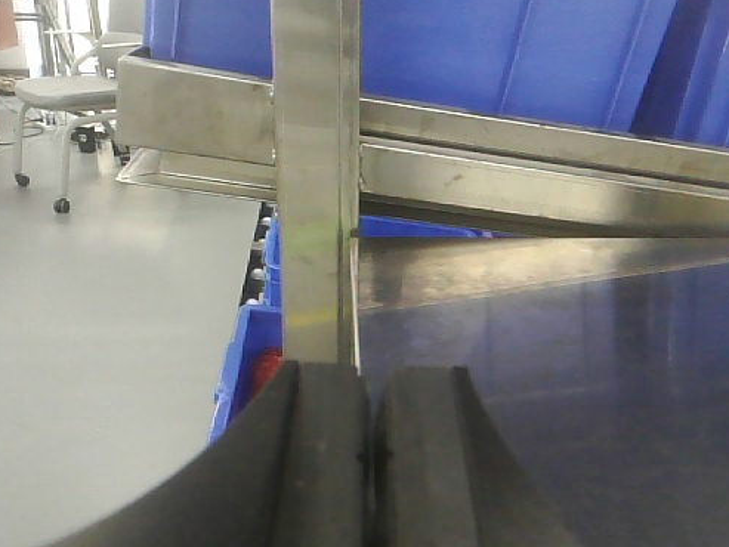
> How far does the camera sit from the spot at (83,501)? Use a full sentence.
The spot at (83,501) sits 1465 millimetres from the camera.
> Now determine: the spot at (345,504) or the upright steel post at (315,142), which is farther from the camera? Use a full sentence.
Looking at the spot at (345,504) and the upright steel post at (315,142), the one further back is the upright steel post at (315,142).
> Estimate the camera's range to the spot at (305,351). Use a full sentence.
Looking through the camera, the spot at (305,351) is about 618 millimetres away.
